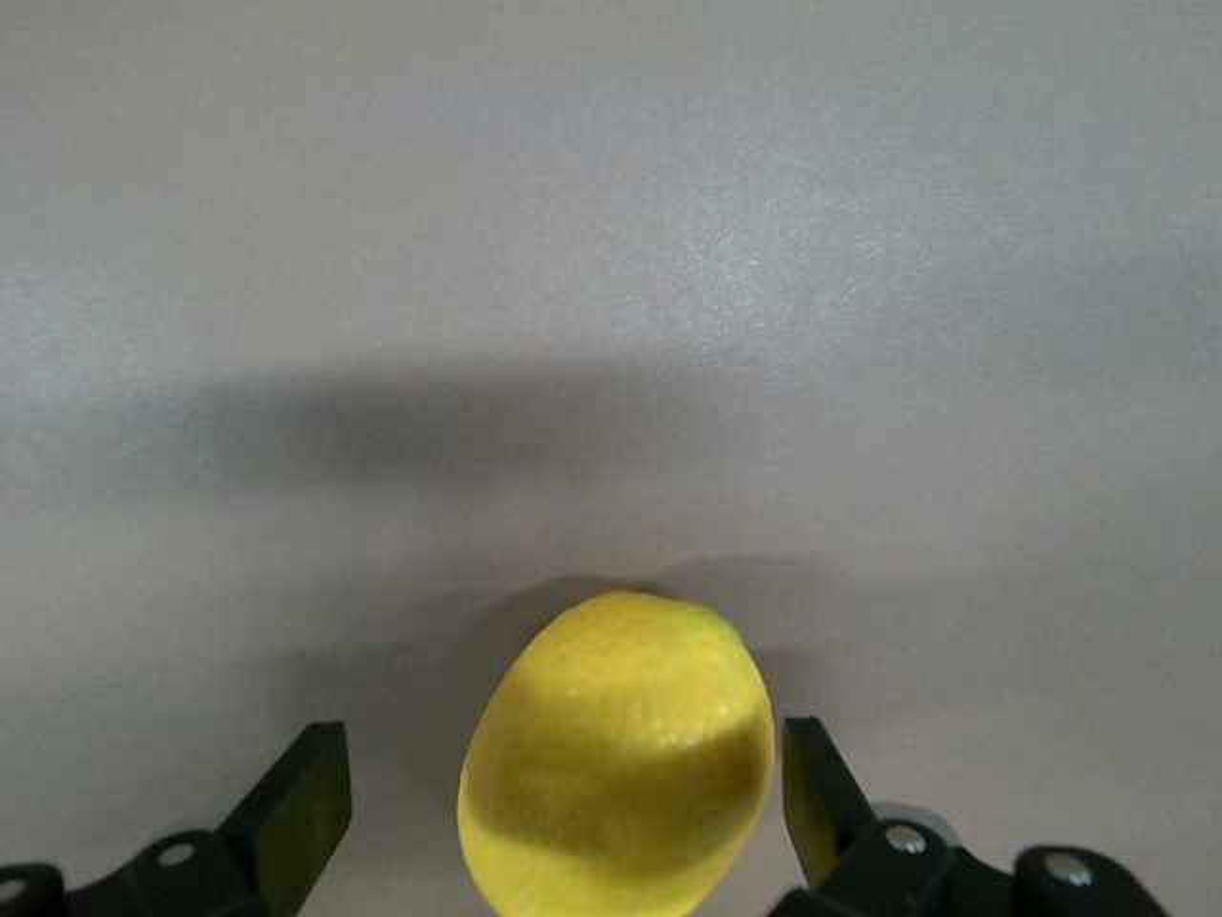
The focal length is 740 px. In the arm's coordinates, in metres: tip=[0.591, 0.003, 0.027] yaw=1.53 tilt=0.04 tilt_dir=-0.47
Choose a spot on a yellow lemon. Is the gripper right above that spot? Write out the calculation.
Yellow lemon: pixel (623, 755)
Where the gripper would land: (567, 730)
Offset right in the picture ≈ 0.012 m
Offset up in the picture ≈ 0.008 m (measured parallel to the ground, though from here the point appears below the landing spot)
Picture right, in the arm's axes = (cos(yaw), sin(yaw)) = (cos(1.53), sin(1.53)) = (0.041, 0.999)
Picture up, in the arm's axes = (-sin(yaw), cos(yaw)) = (-0.999, 0.041)
Move = offset right × picture right + offset up × picture up = 0.012 × (0.041, 0.999) + 0.008 × (-0.999, 0.041) = (-0.008, 0.012) m
New position = tip + move = (0.591, 0.003) + (-0.008, 0.012) = (0.583, 0.015) m
Length of the move = √((-0.008)² + 0.012²) = 0.014 m
Lined up (within 0.02 m)? 0.014 < 0.02, so yes
